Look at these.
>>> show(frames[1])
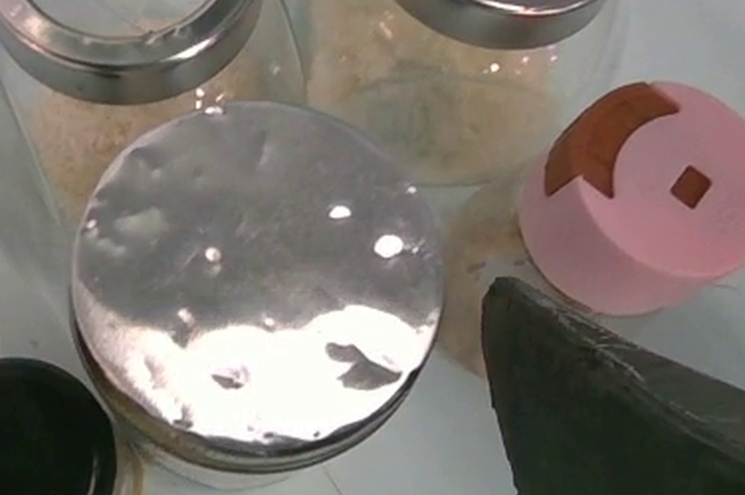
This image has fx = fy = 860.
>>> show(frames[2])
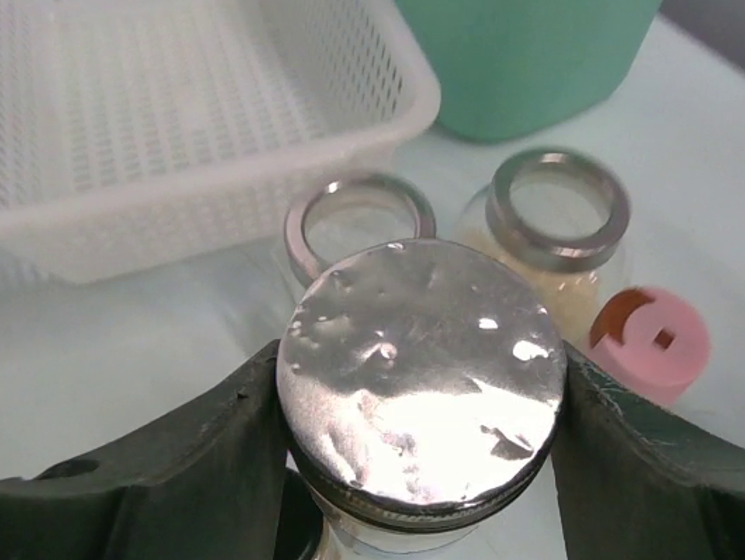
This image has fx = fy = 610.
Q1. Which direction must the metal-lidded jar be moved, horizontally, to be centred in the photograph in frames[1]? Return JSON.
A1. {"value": "right"}

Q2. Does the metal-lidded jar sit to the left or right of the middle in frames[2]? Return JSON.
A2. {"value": "right"}

